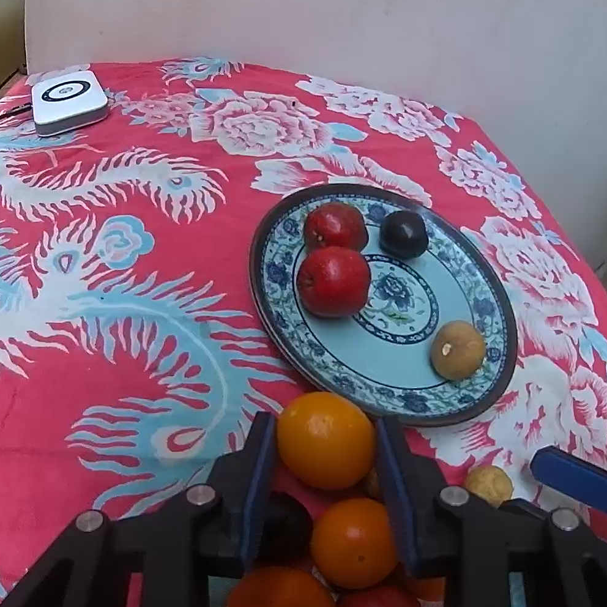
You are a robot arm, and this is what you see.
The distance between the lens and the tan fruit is 157 millimeters.
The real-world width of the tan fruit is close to 27 millimeters.
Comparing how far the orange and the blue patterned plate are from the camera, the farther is the blue patterned plate.
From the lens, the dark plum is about 193 millimeters away.
